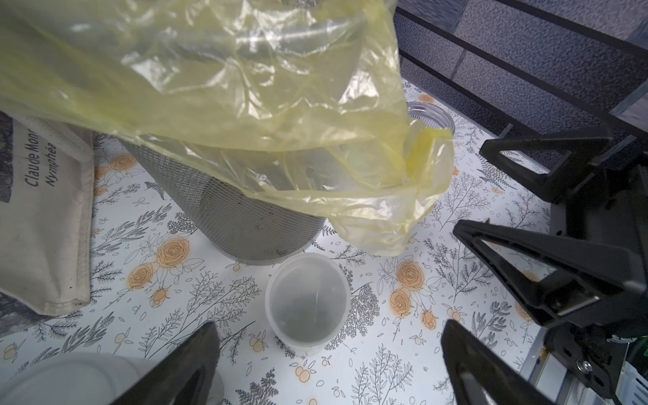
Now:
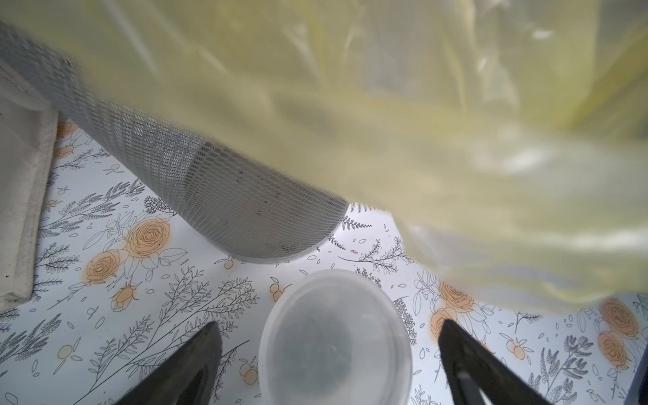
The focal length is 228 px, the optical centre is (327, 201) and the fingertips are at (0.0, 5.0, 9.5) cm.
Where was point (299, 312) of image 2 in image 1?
[284, 287]
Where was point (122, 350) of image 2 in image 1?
[161, 334]
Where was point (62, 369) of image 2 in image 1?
[119, 350]
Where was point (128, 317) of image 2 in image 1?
[163, 311]
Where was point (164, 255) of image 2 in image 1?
[186, 264]
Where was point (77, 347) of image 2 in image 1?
[128, 334]
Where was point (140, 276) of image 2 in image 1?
[170, 281]
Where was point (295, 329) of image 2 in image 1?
[283, 300]
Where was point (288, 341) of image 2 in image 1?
[280, 308]
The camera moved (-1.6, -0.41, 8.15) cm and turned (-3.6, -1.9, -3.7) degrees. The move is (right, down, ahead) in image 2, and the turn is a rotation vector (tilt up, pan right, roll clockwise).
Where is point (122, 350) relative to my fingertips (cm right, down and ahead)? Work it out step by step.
Match in image 1: (161, 334)
Lens distortion: small
With the camera's turn undone = (161, 334) rotated by (3.6, 1.9, 3.7) degrees = (170, 303)
Parallax in x = 170 − 122 = 48 px
Pixels from centre = 170 − 327 = -157 px
Depth = (focal length × move right − pixels from centre × move ahead) ÷ parallax = (228 × (-1.6) − (-157) × 8.15) ÷ 48 = (-364.8 − (-1279.55)) ÷ 48 = 914.75 ÷ 48 = 19.1 cm
Right of the camera ≈ -17.3 cm
Down from the camera ≈ 11.7 cm
From the fingertips = (right, down, depth) − fingertips = (-17.3, 11.7, 19.1) − (0.0, 5.0, 9.5) = (-17.3, 6.7, 9.6) cm
Between the fingers? no
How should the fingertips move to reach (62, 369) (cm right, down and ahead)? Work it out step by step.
Match in image 1: (119, 350)
Lens distortion: small
With the camera's turn undone = (119, 350) rotated by (3.6, 1.9, 3.7) degrees = (131, 314)
Parallax in x = 131 − 62 = 69 px
Pixels from centre = 131 − 327 = -196 px
Depth = (focal length × move right − pixels from centre × move ahead) ÷ parallax = (228 × (-1.6) − (-196) × 8.15) ÷ 69 = (-364.8 − (-1597.4)) ÷ 69 = 1232.6 ÷ 69 = 17.9 cm
Right of the camera ≈ -20.9 cm
Down from the camera ≈ 12.4 cm
From the fingertips = (right, down, depth) − fingertips = (-20.9, 12.4, 17.9) − (0.0, 5.0, 9.5) = (-20.9, 7.4, 8.4) cm
Between the fingers? no
